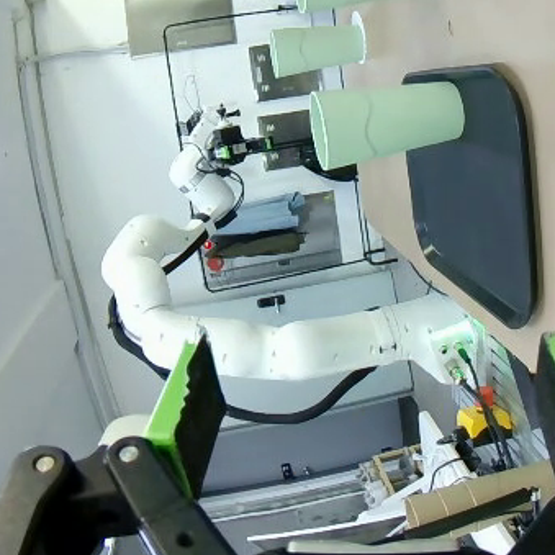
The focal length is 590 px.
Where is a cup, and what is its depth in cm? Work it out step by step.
Pixel: (359, 125)
Endpoints: (382, 88), (393, 153)
Apparent size = √((393 − 382)² + (153 − 88)²) = 66 px
Physical size ≈ 7.0 cm
Distance from the camera = focal length × physical size ÷ apparent size = 590 × 7.0 ÷ 66 = 62.6 cm
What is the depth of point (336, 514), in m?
3.539
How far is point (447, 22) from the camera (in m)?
0.644
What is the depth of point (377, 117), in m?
0.611
